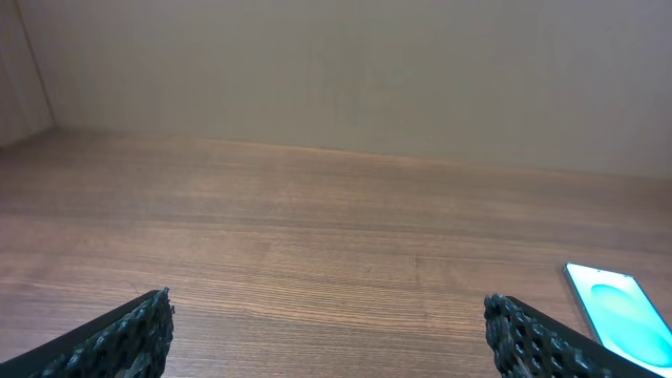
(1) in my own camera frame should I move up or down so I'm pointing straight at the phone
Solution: Down.
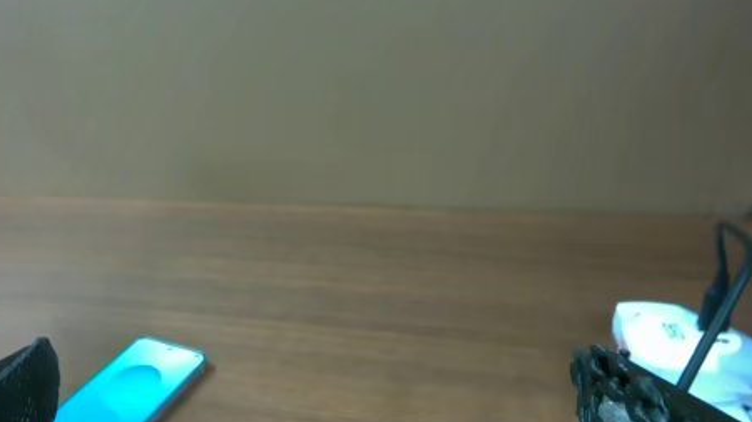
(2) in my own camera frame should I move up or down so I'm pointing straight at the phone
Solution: Down.
